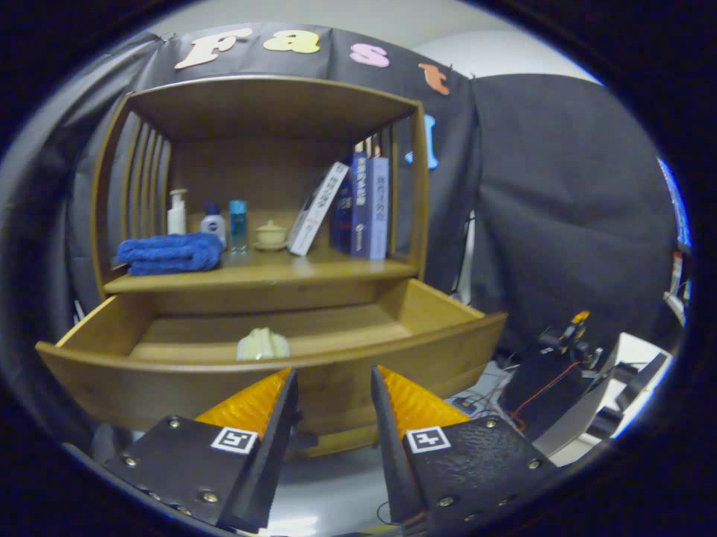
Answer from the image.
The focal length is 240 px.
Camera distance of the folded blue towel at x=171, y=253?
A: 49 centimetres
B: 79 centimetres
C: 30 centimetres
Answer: C
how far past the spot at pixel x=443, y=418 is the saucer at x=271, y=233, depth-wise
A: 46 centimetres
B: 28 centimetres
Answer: A
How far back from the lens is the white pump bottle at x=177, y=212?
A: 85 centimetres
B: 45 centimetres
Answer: B
